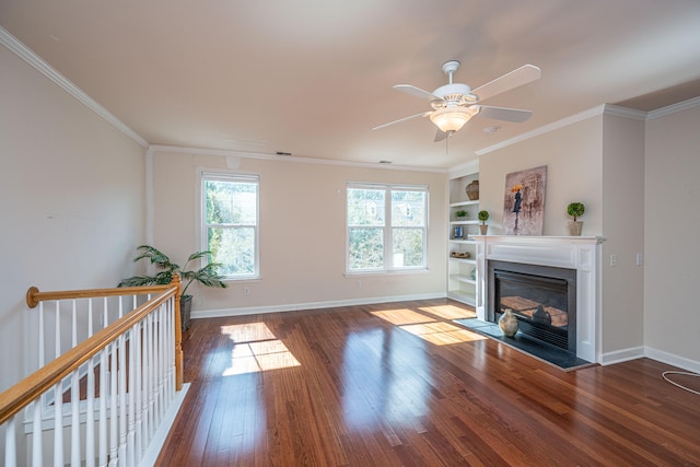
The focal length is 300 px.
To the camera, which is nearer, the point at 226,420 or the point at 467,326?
the point at 226,420

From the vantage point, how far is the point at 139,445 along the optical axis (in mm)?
1649

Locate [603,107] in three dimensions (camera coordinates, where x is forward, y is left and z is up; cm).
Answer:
(297, -251, 124)

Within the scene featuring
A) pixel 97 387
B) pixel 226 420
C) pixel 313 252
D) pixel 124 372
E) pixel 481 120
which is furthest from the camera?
pixel 313 252

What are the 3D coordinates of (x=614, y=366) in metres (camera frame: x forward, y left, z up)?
(2.99, -2.63, -1.33)

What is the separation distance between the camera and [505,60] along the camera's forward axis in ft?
7.07

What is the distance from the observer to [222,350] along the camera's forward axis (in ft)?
11.0

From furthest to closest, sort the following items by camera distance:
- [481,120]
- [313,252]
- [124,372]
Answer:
[313,252] → [481,120] → [124,372]

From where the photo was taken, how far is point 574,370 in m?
2.91

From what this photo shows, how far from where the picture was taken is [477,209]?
5484mm

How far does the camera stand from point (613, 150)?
3062 millimetres

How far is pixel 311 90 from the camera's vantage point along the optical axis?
8.61 feet

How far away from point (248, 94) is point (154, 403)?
250 centimetres

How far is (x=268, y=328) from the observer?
4.10m

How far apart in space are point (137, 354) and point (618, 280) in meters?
4.19

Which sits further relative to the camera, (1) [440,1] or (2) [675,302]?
(2) [675,302]

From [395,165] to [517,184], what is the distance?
2199 mm

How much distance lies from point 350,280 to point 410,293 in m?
1.25

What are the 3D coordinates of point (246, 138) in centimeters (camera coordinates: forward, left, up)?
(399, 137, 126)

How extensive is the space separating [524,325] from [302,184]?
3.83m

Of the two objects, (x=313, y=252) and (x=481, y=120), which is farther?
(x=313, y=252)

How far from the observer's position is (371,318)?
14.9 feet

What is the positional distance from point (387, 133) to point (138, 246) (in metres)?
3.64
